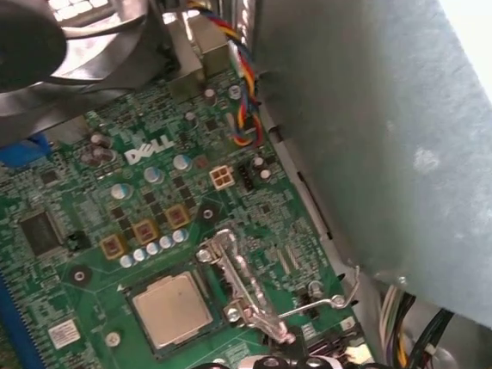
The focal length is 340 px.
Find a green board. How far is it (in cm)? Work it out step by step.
Pixel: (269, 219)
Edges: (18, 306), (290, 182)
Apparent span = √((290 - 18)² + (306 - 182)²) = 299 px
Real span ≈ 16.0 cm
Distance from the camera = focal length × real span / apparent span = 340 × 16.0 / 299 = 18.2 cm
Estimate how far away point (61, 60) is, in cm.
10.4
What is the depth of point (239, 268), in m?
0.190
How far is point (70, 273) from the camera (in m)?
0.181
